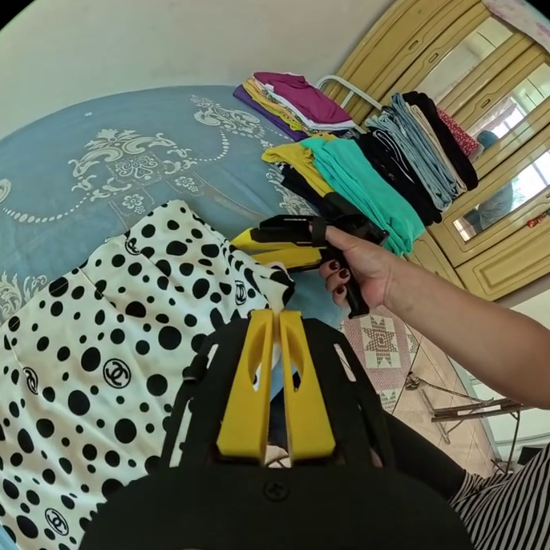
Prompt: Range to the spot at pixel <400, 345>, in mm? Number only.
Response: 1383

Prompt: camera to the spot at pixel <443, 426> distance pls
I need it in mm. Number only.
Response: 1175

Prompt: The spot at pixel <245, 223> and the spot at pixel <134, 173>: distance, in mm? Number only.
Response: 292

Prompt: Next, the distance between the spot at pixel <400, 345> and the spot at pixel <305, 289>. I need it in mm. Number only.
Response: 1325

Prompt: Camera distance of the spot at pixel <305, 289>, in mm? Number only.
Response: 446

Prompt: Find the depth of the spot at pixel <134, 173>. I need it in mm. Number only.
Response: 442

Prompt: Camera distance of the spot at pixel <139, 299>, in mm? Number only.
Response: 301

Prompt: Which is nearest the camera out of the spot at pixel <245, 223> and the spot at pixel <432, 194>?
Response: spot at pixel <245, 223>

